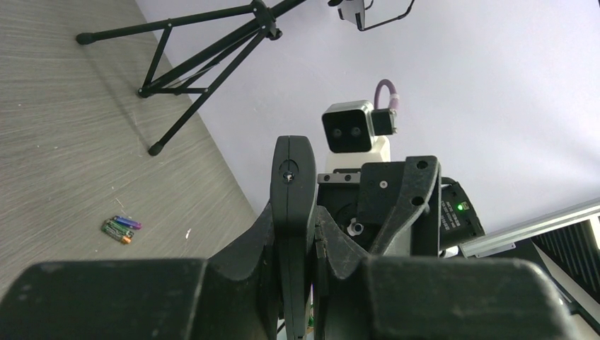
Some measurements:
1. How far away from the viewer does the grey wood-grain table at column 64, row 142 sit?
Roughly 42.4 centimetres
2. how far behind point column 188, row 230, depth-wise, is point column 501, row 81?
Roughly 13.9 centimetres
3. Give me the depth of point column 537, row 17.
Roughly 67.8 centimetres
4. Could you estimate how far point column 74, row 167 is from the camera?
Roughly 42.4 centimetres
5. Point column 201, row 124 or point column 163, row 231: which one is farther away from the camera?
Point column 201, row 124
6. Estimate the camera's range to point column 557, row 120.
Roughly 73.7 centimetres
